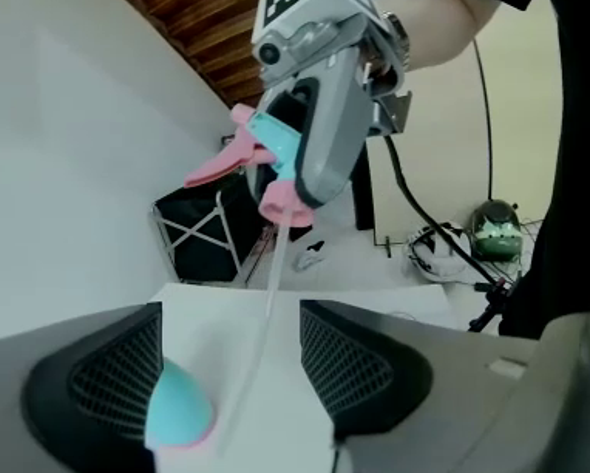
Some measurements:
From where this photo was taken, how far away is pixel (79, 190)? Measure in mm. Roughly is fine. Reply in plain English. Estimated at 792 millimetres.
Distance between pixel (332, 172) and pixel (342, 252) please
Measure in mm. Roughly is fine. Reply in plain English. Roughly 1875 millimetres in a straight line.
Which is further off, pixel (332, 172) or pixel (342, 252)? Reply in plain English. Pixel (342, 252), it's more distant.
Seen from the camera, which is farther off, pixel (155, 246) or pixel (70, 311)? Reply in plain English. Pixel (155, 246), by depth.
Report the depth value at pixel (284, 320). Measure in mm. Roughly is fine. Reply in plain English. The camera is 413 millimetres from pixel (284, 320).
What's the depth of pixel (263, 234) in this frame? Measure in mm. Roughly is fine. Reply in plain English. 2093 millimetres, roughly.
What is the Euclidean distance between pixel (284, 320) and pixel (70, 311)? Measure in mm. Roughly is fine. Reply in plain English. roughly 1073 millimetres
